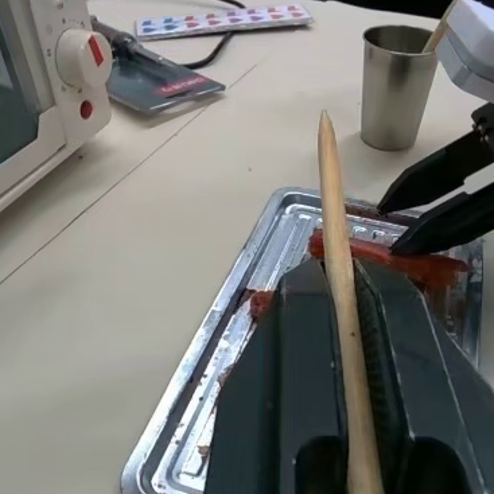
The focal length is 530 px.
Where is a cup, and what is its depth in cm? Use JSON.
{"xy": [397, 67], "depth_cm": 41.1}
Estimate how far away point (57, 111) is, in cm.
35.7
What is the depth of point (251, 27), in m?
0.651
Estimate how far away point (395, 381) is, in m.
0.065
